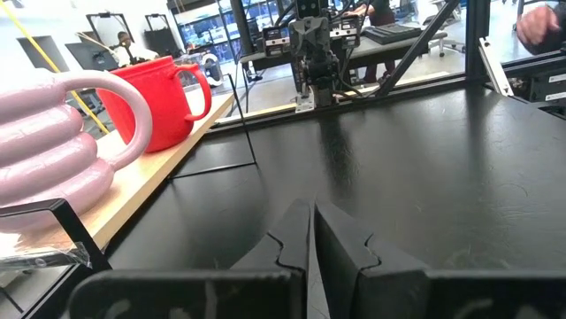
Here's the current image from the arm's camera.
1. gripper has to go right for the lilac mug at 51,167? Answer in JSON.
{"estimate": false}
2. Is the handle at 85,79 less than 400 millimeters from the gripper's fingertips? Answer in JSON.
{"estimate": true}
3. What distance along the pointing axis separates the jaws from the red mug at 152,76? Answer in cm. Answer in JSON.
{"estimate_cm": 20.3}
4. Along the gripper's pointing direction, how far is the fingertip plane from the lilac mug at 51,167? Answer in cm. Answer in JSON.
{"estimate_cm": 8.7}
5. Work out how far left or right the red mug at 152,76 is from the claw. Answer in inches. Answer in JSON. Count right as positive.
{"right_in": -5.7}
